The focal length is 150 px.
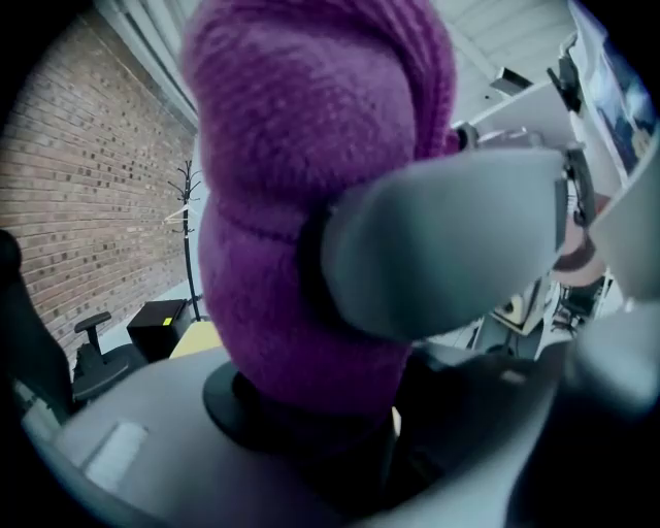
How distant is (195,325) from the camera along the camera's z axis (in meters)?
0.454

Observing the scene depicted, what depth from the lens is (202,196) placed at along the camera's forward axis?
1717 millimetres
